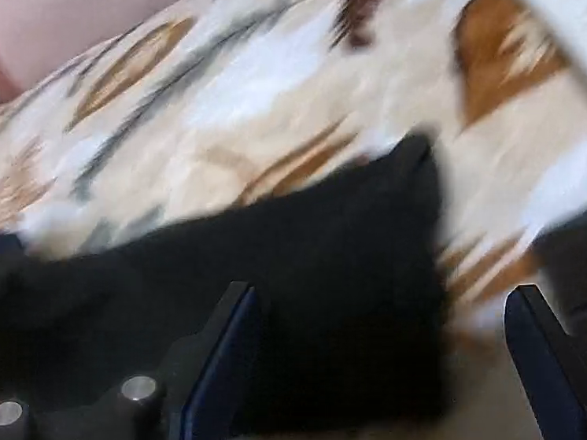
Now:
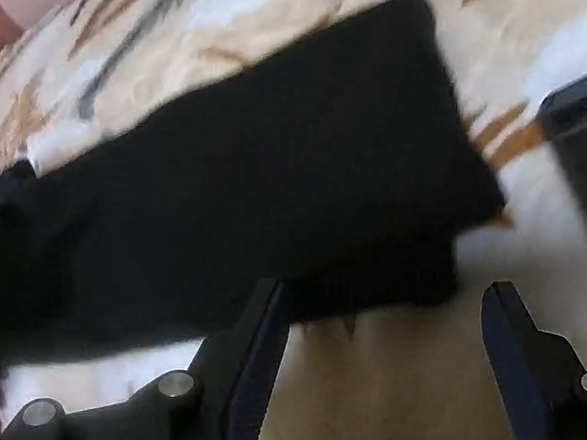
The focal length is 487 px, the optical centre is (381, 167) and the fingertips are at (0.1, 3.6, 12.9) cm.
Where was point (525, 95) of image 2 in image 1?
[519, 227]
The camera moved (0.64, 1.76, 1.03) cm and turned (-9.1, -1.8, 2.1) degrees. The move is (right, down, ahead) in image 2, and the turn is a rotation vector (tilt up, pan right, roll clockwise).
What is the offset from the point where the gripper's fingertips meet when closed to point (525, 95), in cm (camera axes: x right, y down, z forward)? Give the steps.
In image 1: (519, 227)
Lens distortion: too large to triangulate
Depth ≈ 16.4 cm
Right of the camera ≈ 5.0 cm
Down from the camera ≈ -2.5 cm
From the fingertips = (right, down, depth) − fingertips = (5.0, -2.5, 16.4) − (0.1, 3.6, 12.9) = (4.9, -6.1, 3.5) cm
If I closed now, would that point be between the fingertips? no
